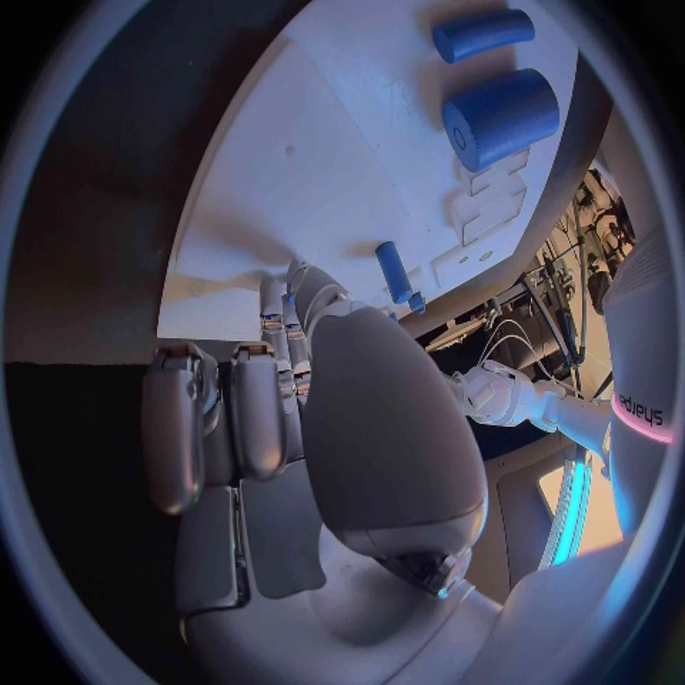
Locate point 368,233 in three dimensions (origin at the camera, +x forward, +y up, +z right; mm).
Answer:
(141, 68, 25)

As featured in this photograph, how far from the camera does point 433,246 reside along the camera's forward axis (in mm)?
179

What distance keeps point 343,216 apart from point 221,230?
7.7 cm

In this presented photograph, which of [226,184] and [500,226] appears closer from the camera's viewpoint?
[226,184]

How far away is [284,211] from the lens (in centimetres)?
10.1

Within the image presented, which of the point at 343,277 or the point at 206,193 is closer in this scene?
the point at 206,193

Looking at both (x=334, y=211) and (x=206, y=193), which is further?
(x=334, y=211)

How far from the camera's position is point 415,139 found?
78mm

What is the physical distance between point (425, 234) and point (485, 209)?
59mm

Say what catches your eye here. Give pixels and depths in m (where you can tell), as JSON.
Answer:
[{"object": "blue peg", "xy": [393, 273], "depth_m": 0.135}, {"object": "thick cylinder", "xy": [501, 117]}]

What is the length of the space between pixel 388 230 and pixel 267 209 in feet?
0.314

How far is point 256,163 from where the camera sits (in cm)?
7.1

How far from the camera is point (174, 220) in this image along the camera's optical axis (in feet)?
0.250

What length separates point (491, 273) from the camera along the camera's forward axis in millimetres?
333

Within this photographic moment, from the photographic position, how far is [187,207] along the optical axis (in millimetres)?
74

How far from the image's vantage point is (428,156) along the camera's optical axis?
0.089m

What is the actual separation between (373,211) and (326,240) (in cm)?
3.8

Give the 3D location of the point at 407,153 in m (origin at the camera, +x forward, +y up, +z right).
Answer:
(0.086, 0.087, 0.040)
